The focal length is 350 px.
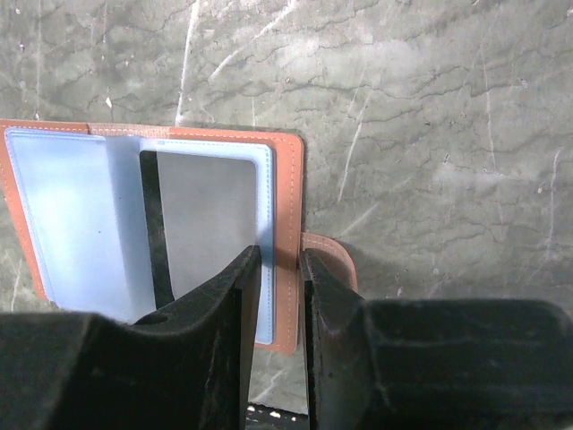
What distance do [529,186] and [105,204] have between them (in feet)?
0.574

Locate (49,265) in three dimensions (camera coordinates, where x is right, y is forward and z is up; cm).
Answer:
(-13.1, 18.8, -2.9)

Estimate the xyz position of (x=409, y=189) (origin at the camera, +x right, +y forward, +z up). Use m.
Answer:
(0.044, 0.132, 0.009)

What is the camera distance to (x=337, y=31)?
12.2cm

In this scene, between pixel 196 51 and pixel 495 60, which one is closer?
pixel 495 60

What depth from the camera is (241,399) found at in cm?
9.2

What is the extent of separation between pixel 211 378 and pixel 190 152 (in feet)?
0.358

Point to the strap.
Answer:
[327, 255]

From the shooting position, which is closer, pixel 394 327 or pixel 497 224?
pixel 394 327

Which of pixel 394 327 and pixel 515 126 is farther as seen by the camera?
pixel 515 126

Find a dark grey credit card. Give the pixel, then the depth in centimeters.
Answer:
(210, 219), 15.7 centimeters

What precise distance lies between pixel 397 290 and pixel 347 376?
0.110m

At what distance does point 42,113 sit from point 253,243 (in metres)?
0.127

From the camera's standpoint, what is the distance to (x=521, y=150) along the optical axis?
116mm

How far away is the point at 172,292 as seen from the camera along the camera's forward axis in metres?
0.180

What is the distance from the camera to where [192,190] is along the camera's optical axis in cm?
15.5

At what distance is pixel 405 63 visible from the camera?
0.389 ft

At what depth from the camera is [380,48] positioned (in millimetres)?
119

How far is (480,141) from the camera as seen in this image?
0.391 feet
